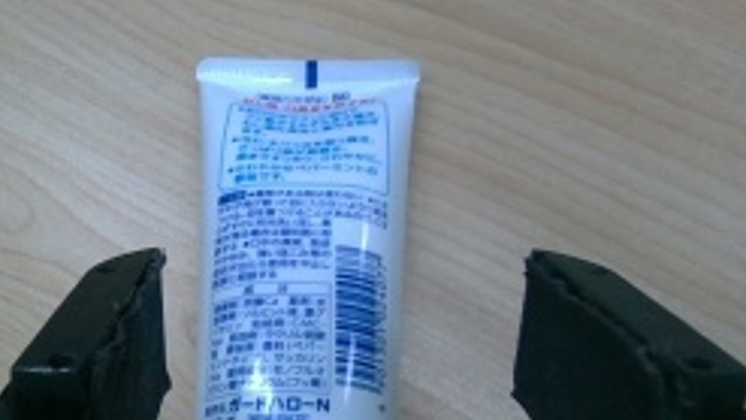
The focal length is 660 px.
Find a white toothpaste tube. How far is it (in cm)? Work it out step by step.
Position in the image: (297, 330)
Edges: (202, 336), (395, 339)
Size in pixels = √((395 - 202)² + (339 - 336)²) = 193 px
Physical size ≈ 4.1 cm
Distance = focal length · physical size / size in pixels = 660 · 4.1 / 193 = 14.0 cm
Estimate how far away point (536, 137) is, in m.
0.178
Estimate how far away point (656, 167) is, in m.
0.173
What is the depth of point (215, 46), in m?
0.196
